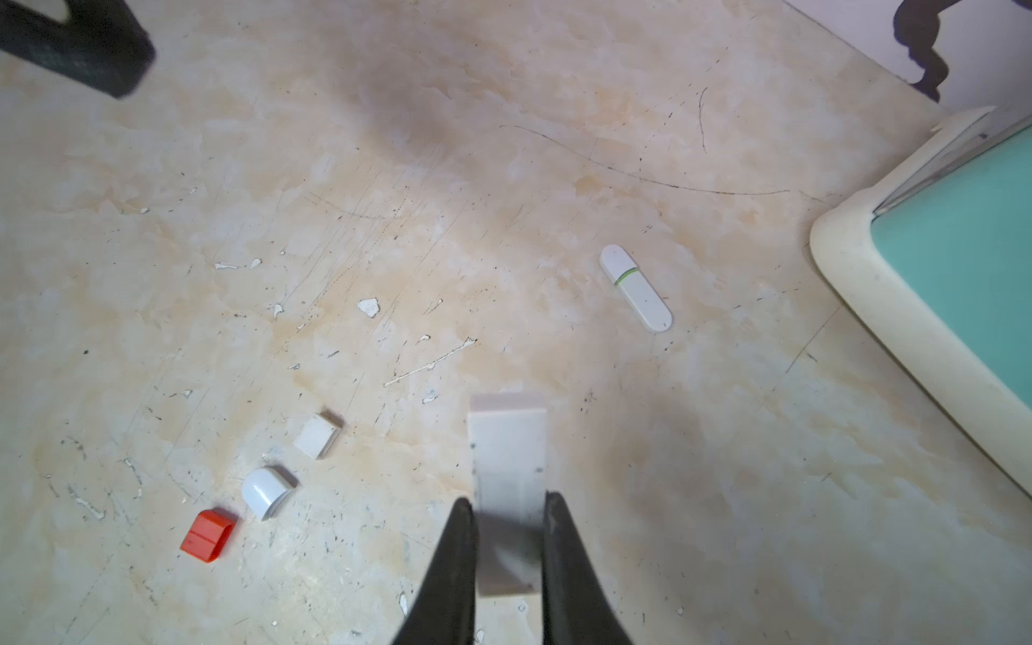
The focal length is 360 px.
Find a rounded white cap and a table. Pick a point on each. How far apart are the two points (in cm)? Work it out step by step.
Rounded white cap: at (267, 491), depth ≈ 18.3 cm
Table: at (726, 502), depth ≈ 19.4 cm
Gap across the image ≈ 23.9 cm
Depth gap = 19.4 − 18.3 = 1.1 cm
Straight-line distance = √(gap across the image² + depth gap²) = √(23.9² + 1.1²) = 23.9 cm
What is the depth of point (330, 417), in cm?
20.3
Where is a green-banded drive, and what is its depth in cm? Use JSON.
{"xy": [636, 287], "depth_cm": 22.5}
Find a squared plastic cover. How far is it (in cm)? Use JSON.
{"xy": [507, 402], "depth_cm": 8.6}
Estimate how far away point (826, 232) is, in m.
0.221
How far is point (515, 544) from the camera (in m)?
0.075
